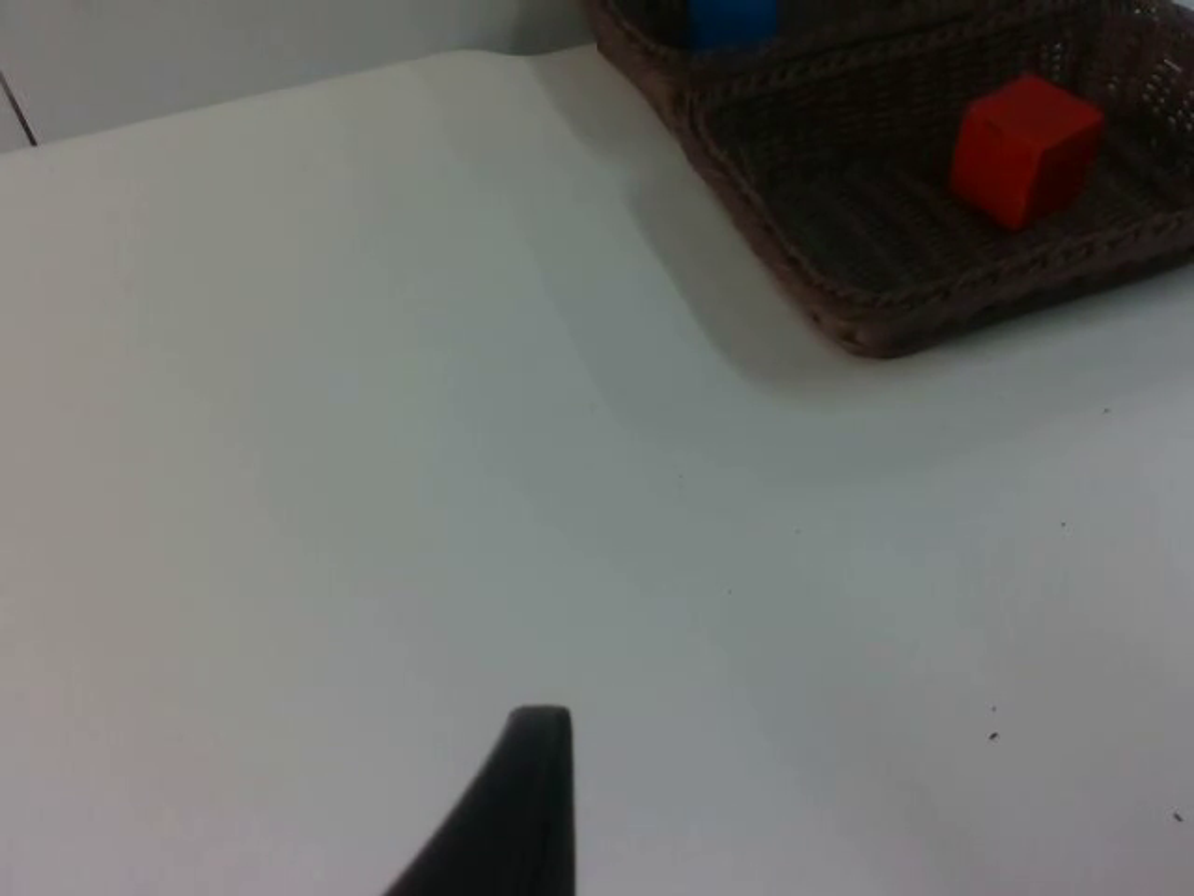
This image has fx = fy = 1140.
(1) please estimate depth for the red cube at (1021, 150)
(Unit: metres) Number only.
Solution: 0.558
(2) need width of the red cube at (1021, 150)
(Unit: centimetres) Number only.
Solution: 7.0
